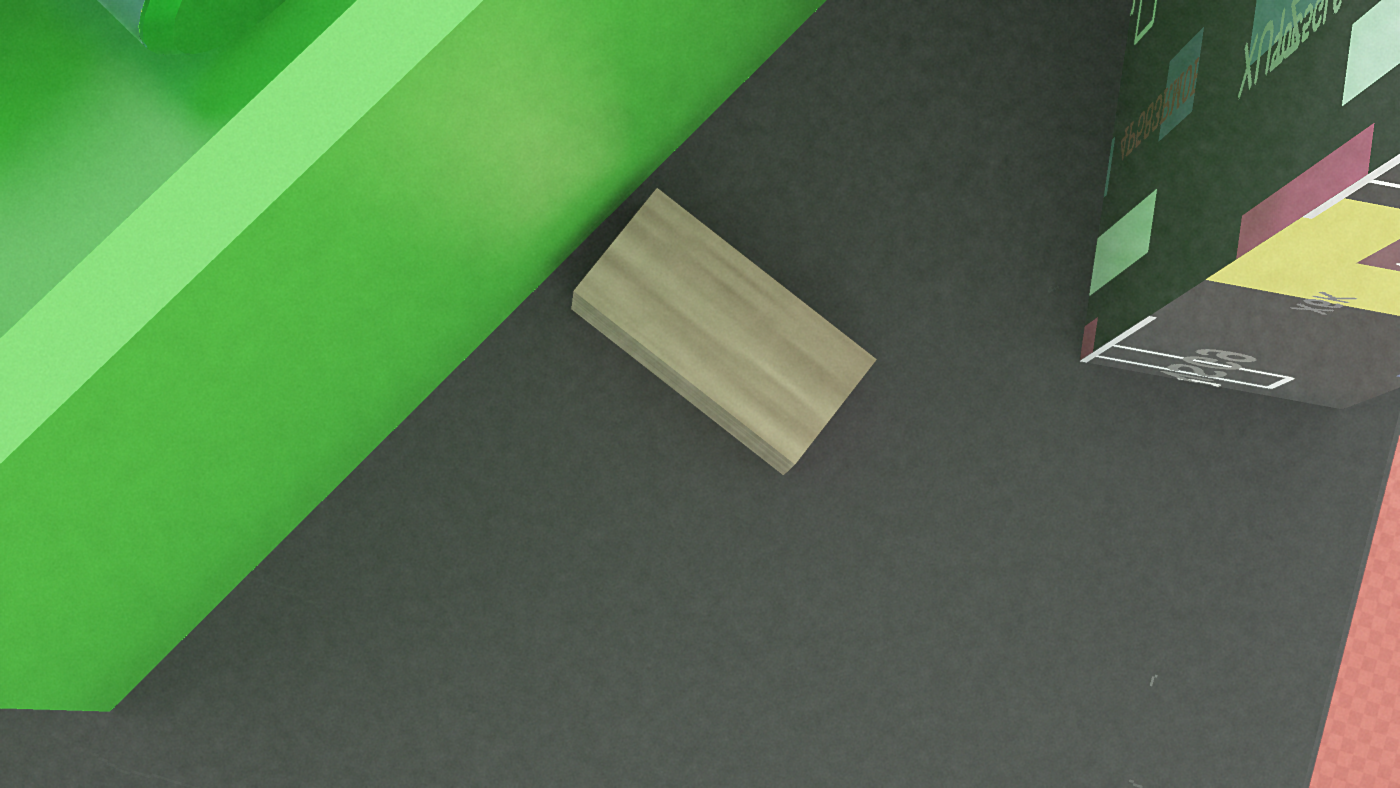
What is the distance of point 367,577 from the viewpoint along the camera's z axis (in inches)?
18.67

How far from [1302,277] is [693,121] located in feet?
0.473

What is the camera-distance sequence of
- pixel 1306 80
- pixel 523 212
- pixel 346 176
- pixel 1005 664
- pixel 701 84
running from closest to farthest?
pixel 346 176 < pixel 1306 80 < pixel 523 212 < pixel 701 84 < pixel 1005 664

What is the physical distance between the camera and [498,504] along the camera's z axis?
1.570 ft

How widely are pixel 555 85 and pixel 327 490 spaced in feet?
0.518

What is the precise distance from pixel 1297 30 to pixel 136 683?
0.855 feet

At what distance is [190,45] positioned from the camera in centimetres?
45.8

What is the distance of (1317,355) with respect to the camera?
17.58 inches

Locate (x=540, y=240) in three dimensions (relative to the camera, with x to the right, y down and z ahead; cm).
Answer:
(-3.1, -3.0, 44.0)

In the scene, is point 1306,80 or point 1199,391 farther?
point 1199,391

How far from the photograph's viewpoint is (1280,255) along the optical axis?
377mm

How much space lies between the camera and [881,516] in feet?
1.589

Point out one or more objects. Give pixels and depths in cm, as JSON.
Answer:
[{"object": "block", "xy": [720, 331], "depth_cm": 46.6}]

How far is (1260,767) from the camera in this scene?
48.3 cm

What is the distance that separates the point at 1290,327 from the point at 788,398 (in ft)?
0.332

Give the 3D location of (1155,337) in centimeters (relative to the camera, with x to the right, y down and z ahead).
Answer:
(9.1, -1.1, 45.5)

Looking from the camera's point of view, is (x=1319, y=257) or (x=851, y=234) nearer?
(x=1319, y=257)

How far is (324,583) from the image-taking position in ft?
1.553
